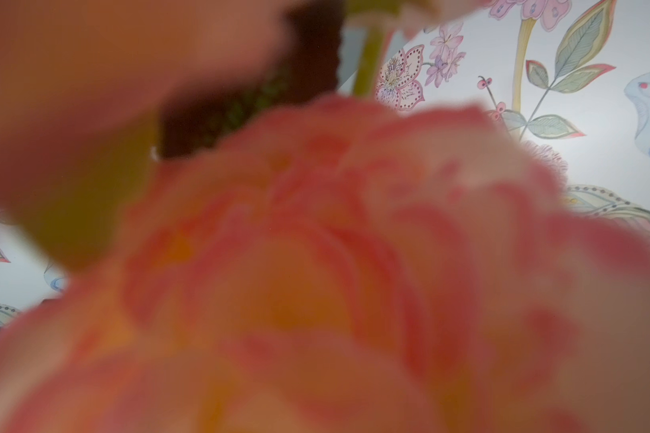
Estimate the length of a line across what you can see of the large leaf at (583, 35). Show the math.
True span ≈ 4.7 cm
Endpoints: (571, 26), (600, 50)
Span in the image = √((600 − 571)² + (50 − 26)²) = 38 px
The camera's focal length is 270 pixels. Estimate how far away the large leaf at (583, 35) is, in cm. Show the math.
Depth = focal length × true span ÷ span in the image = 270 × 4.7 ÷ 38 = 33.4 cm
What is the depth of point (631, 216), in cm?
32.1
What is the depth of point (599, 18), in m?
0.33
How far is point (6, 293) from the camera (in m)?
0.42
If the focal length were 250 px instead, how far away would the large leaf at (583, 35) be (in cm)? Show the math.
Depth = focal length × true span ÷ span in the image = 250 × 4.7 ÷ 38 = 30.9 cm
